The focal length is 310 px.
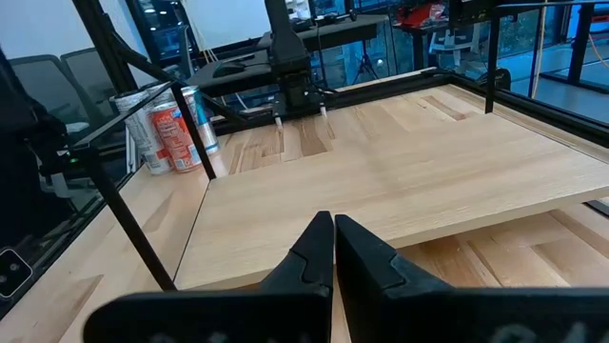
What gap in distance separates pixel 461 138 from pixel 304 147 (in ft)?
0.91

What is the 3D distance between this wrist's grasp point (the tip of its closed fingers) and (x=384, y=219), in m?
0.18

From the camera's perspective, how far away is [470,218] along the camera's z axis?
0.26 m

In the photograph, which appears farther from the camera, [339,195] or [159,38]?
[159,38]

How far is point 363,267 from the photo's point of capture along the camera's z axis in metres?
0.07

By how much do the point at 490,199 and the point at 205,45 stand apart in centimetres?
340.5

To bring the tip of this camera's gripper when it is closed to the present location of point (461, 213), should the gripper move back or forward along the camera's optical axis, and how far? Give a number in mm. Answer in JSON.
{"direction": "forward", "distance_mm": 153}

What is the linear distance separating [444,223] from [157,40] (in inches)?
149.35

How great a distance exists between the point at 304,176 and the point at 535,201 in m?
0.23

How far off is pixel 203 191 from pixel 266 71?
70.0 cm

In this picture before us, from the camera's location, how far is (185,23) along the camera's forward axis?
119.45 inches

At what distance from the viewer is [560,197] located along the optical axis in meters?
0.25

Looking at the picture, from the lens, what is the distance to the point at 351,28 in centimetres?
106.0

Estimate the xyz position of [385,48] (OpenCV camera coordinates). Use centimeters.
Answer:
(77.9, -128.9, 320.8)

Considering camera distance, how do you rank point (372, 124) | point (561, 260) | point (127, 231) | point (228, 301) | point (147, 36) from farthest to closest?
point (147, 36)
point (372, 124)
point (561, 260)
point (127, 231)
point (228, 301)

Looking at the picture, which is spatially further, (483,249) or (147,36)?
(147,36)

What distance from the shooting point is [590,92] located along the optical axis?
267.0 centimetres

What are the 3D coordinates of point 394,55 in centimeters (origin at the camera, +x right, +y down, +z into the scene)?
(86.4, -120.3, 319.2)

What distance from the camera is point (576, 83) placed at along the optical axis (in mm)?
2936

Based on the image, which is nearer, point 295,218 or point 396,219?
point 396,219

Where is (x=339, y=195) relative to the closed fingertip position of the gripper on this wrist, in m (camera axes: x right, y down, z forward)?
(0.019, 0.007, 0.218)

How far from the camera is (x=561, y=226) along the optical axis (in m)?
0.29

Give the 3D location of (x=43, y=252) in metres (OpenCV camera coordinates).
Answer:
(-0.367, 0.110, 0.418)

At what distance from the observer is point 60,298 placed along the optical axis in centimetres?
34.2

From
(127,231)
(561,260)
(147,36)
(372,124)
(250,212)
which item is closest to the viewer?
(127,231)

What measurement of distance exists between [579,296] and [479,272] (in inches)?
10.35

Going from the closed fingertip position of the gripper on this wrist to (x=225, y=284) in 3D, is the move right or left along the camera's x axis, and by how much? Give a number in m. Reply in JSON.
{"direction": "left", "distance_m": 0.082}
